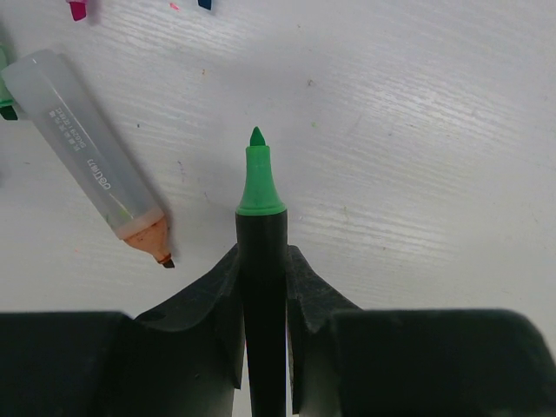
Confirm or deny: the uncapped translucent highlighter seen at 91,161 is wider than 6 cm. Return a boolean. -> false
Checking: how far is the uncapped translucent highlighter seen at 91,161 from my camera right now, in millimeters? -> around 139 mm
